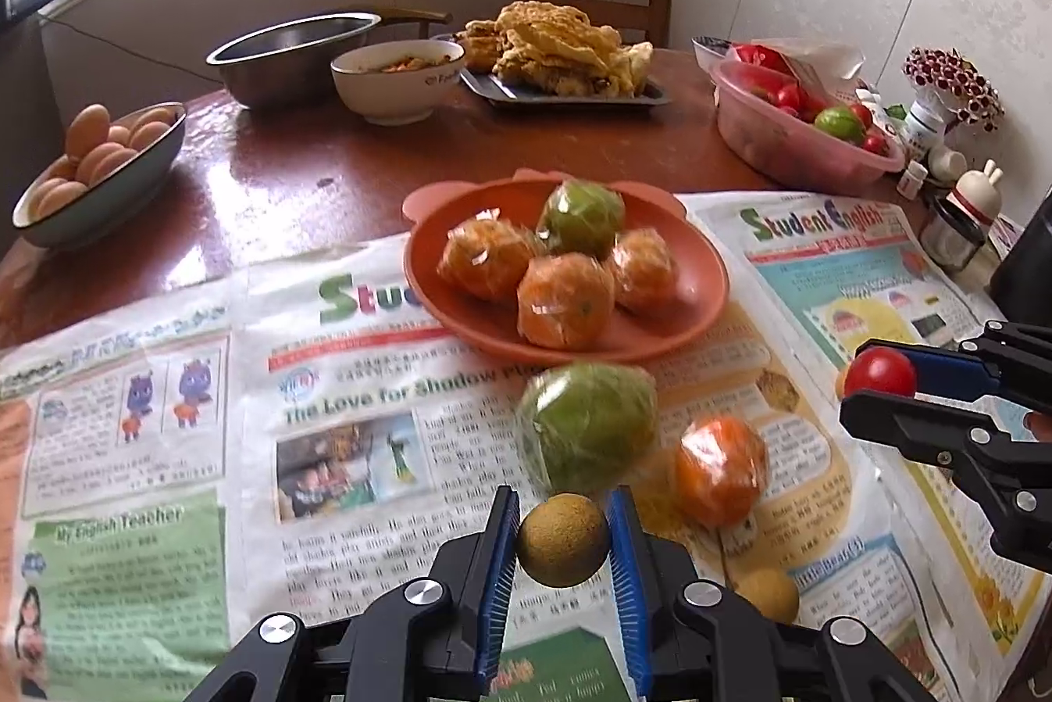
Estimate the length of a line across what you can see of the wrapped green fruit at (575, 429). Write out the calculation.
Real span ≈ 4.9 cm
Opposite edges: (515, 429), (657, 429)
Span in the image = 657 - 515 = 142 px
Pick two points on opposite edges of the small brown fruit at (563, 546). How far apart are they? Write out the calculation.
Real span ≈ 2.3 cm
Opposite edges: (563, 493), (563, 588)
Span in the image = 588 - 493 = 95 px
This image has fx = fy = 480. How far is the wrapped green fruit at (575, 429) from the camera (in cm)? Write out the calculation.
Distance from the camera = focal length × real span / span in the image = 480 × 4.9 / 142 = 16.6 cm
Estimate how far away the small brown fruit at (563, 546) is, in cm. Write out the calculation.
Distance from the camera = focal length × real span / span in the image = 480 × 2.3 / 95 = 11.6 cm
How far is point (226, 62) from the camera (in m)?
0.28
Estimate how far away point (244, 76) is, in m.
0.30
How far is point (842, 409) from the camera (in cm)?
13.8
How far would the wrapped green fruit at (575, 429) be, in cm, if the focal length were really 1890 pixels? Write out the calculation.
Distance from the camera = focal length × real span / span in the image = 1890 × 4.9 / 142 = 65.2 cm
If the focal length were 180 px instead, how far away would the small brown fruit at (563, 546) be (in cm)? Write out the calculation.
Distance from the camera = focal length × real span / span in the image = 180 × 2.3 / 95 = 4.4 cm
